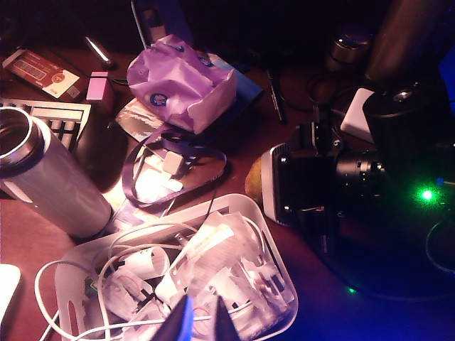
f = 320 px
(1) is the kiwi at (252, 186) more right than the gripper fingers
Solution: yes
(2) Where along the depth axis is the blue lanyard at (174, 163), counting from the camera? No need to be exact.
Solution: 46 centimeters
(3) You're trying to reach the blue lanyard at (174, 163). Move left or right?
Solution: left
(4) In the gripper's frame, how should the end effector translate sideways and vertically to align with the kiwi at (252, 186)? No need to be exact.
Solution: 3 centimeters right, 14 centimeters down
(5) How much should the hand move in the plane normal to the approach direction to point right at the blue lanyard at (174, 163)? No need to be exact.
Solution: 8 centimeters left, 13 centimeters down
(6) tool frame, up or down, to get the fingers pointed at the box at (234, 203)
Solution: down
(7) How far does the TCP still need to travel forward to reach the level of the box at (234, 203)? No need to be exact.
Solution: 25 centimeters
